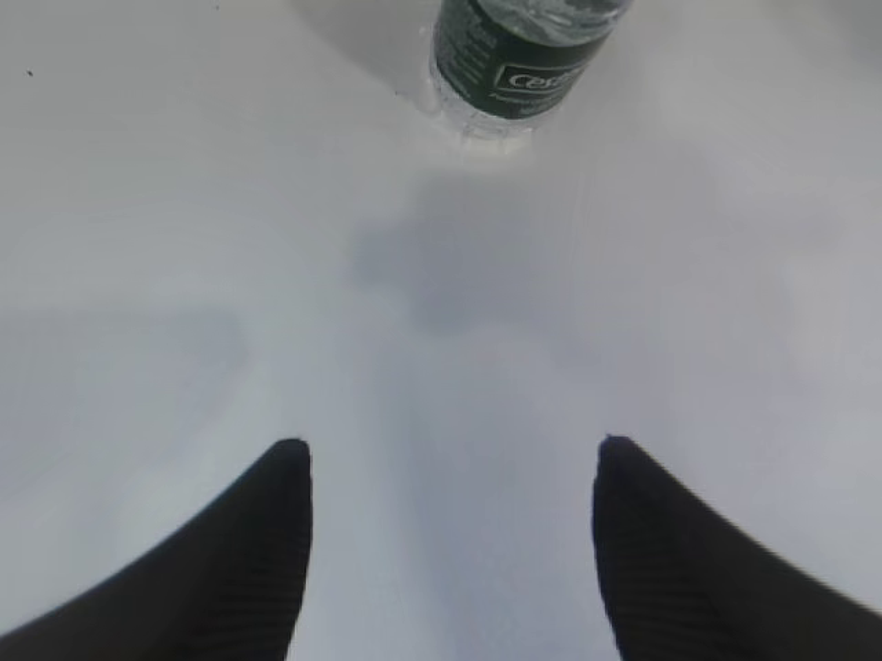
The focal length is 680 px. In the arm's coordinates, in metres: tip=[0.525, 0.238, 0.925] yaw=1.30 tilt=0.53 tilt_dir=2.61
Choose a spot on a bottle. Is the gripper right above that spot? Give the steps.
Bottle: pixel (510, 58)
Where the gripper would land: (395, 446)
Offset right in the image ≈ 0.025 m
Offset up in the image ≈ 0.113 m
Image right, in the arm's axes = (cos(yaw), sin(yaw)) = (cos(1.30), sin(1.30)) = (0.267, 0.964)
Image up, in the arm's axes = (-sin(yaw), cos(yaw)) = (-0.964, 0.267)
Move = offset right × image right + offset up × image up = 0.025 × (0.267, 0.964) + 0.113 × (-0.964, 0.267) = (-0.102, 0.054) m
Target = tip + move = (0.525, 0.238) + (-0.102, 0.054) = (0.423, 0.292) m
Length of the move = √((-0.102)² + 0.054²) = 0.115 m
Lined up (within 0.02 m)? 0.115 ≥ 0.02, so no
